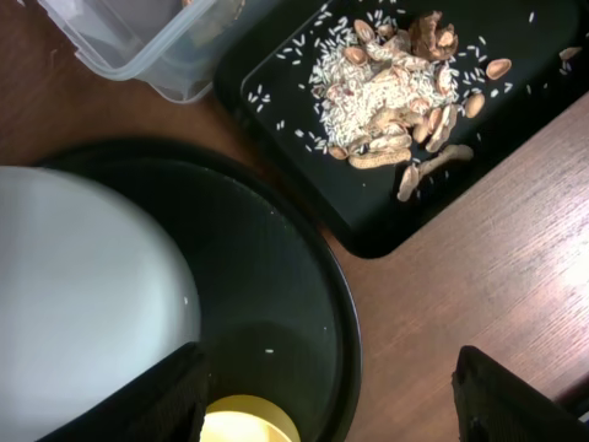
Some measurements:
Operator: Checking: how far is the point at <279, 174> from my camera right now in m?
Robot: Depth: 0.329 metres.
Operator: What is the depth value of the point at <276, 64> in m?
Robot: Maybe 0.318 metres.
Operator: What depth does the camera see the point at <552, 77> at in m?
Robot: Approximately 0.290 metres.
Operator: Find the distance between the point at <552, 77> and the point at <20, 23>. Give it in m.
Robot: Looks like 0.433 metres.
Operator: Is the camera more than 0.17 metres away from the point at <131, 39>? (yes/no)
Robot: yes
